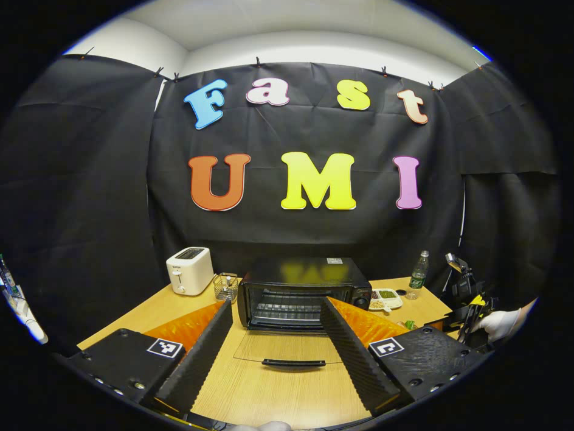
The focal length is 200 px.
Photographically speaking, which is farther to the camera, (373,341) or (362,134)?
(362,134)

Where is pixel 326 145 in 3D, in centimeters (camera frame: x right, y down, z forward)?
(17.9, -35.0, 79.9)

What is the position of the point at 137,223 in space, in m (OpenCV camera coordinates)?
(-0.717, 0.040, 0.734)

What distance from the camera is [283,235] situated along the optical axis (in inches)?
31.94

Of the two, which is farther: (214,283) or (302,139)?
(302,139)

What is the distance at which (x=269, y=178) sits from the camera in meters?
0.81

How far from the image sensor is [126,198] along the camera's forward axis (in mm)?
666

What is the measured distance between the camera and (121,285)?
0.60 m

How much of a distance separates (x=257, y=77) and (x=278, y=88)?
0.15 metres

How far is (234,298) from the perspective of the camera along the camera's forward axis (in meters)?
0.58

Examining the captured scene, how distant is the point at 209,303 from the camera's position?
0.55 metres

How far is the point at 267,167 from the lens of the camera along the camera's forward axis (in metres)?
0.80

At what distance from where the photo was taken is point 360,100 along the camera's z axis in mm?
769

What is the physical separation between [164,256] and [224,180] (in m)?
0.56

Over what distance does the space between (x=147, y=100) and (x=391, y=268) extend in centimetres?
161.8

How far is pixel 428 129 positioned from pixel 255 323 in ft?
3.96

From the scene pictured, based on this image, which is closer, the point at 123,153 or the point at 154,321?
the point at 154,321

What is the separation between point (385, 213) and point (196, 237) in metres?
0.87

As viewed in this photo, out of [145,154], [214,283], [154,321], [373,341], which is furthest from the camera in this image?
[145,154]

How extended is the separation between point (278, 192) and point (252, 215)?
156 millimetres

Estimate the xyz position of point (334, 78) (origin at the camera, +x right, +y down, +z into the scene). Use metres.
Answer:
(0.260, -0.814, 0.751)

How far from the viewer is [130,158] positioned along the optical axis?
0.66 m

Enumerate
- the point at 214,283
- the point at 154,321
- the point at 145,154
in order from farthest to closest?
1. the point at 145,154
2. the point at 214,283
3. the point at 154,321
